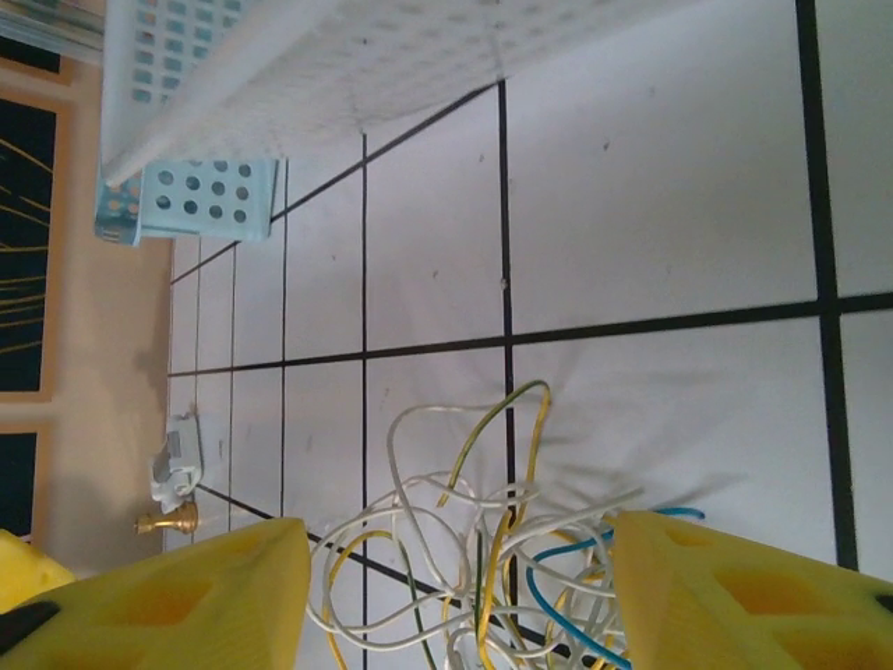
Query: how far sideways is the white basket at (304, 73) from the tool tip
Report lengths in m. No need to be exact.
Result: left by 0.04 m
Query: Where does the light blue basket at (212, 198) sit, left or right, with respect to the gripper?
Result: left
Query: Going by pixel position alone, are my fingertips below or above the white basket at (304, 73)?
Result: below
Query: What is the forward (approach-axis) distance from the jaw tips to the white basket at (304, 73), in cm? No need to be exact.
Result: 11 cm
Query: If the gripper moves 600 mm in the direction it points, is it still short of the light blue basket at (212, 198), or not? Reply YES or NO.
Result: NO
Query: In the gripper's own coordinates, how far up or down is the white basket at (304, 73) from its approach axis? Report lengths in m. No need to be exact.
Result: up by 0.07 m
